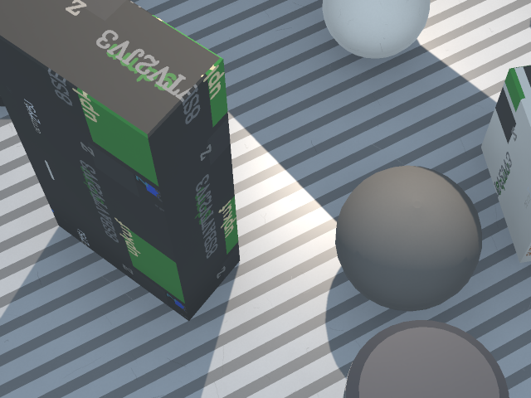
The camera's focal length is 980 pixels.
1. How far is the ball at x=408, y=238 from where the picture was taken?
0.418 m.
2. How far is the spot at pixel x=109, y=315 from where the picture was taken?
0.470 m.
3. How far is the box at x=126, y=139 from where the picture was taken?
0.333 m.
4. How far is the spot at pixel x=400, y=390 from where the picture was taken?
0.314 m.
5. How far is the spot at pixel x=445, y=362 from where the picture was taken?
0.319 m.
